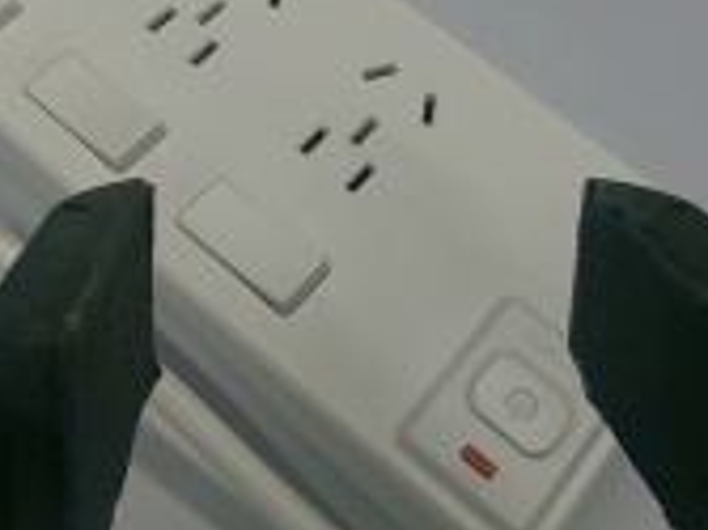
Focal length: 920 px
1. how far away is the surface at (650, 400) from the camera in this shot
In centimeters, please.
9.0
2. Can you tell me which is farther away, the strip @ (235, 91) or the surface at (40, 303)?
strip @ (235, 91)
